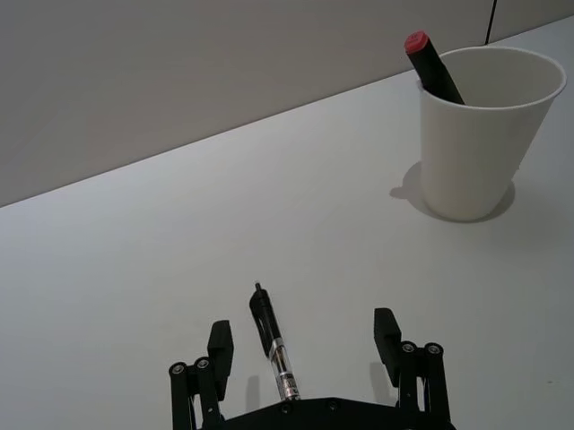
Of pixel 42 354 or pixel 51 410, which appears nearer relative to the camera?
pixel 51 410

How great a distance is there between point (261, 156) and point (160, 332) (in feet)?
0.685

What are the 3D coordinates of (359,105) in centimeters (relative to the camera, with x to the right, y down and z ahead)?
(8.7, -12.9, 43.2)

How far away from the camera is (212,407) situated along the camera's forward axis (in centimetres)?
13.7

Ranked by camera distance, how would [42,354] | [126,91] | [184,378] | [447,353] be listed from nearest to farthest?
[184,378], [447,353], [42,354], [126,91]

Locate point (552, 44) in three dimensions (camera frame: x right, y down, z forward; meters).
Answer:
(0.355, -0.223, 0.469)

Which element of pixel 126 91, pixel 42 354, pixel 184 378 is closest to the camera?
pixel 184 378

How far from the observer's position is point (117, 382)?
239 millimetres

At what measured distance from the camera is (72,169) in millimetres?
415

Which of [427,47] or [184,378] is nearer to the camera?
[184,378]

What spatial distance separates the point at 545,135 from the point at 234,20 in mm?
343

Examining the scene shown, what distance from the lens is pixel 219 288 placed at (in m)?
0.281

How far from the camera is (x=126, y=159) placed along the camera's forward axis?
0.433 metres

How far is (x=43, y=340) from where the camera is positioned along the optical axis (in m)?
0.268

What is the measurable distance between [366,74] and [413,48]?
27.8 cm

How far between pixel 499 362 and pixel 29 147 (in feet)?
1.565

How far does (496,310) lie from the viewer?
0.785ft

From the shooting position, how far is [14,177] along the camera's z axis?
39.9 centimetres

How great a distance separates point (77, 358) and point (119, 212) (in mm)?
148

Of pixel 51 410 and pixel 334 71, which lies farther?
pixel 334 71

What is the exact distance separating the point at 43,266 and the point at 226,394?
217mm

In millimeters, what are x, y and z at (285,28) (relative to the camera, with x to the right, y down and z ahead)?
(-3, -208, 401)

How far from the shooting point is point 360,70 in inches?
18.46
